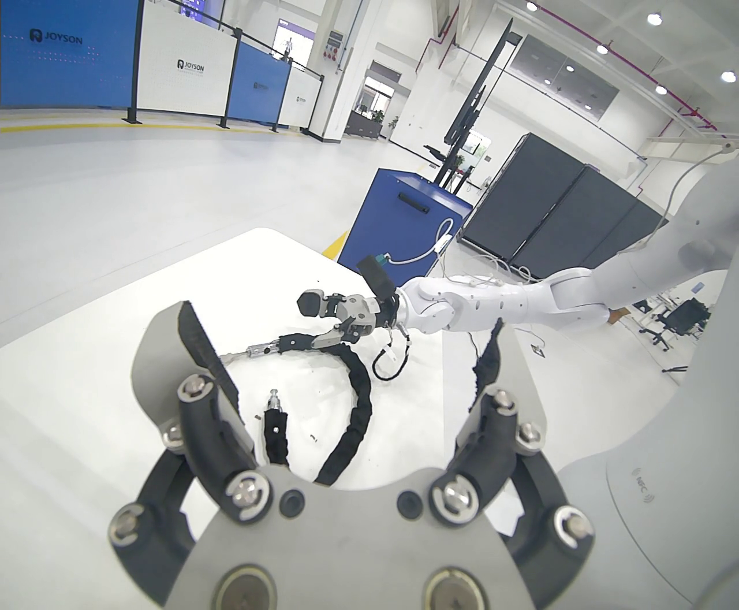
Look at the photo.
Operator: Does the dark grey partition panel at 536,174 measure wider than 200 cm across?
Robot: No.
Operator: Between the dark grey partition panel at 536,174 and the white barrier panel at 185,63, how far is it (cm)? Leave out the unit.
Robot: 424.4
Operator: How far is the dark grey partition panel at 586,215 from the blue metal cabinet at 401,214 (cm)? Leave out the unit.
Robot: 352.6
